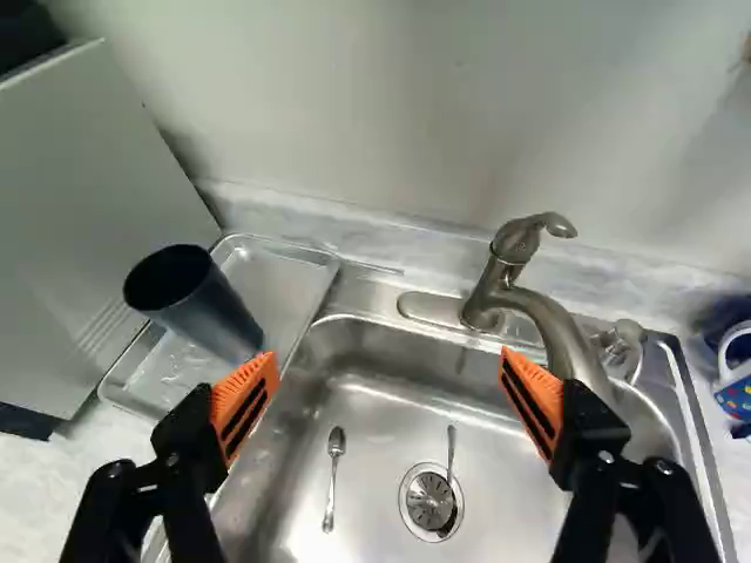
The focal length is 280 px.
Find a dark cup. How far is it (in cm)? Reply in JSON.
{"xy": [176, 286], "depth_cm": 33.8}
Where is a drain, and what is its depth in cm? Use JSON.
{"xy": [431, 503], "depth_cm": 47.7}
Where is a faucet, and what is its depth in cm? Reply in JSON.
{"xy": [572, 357], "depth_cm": 20.1}
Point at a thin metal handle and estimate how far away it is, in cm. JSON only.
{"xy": [335, 460], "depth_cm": 51.1}
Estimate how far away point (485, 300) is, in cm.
36.5
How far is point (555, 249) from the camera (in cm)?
41.7
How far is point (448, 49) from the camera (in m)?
0.276
